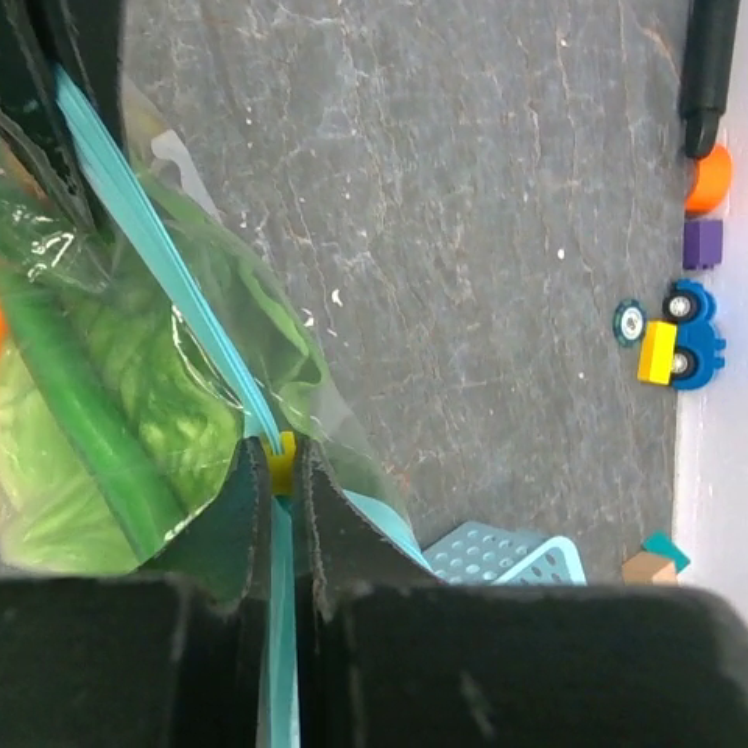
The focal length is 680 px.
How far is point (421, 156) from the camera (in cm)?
45.3
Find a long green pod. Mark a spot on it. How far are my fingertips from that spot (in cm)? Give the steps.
Where the fingertips would meet: at (287, 452), depth ≈ 15.0 cm
Long green pod: at (134, 490), depth ≈ 16.7 cm
Ahead = object depth - fingertip depth = 16.7 - 15.0 = 1.7 cm
Right of the fingertips ≈ -3.8 cm
Down from the fingertips ≈ 1.2 cm
Distance = √(ahead² + right² + down²) = √(1.7² + (-3.8)² + 1.2²) = 4.3 cm
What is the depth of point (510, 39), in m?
0.48
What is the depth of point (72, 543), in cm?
18.8
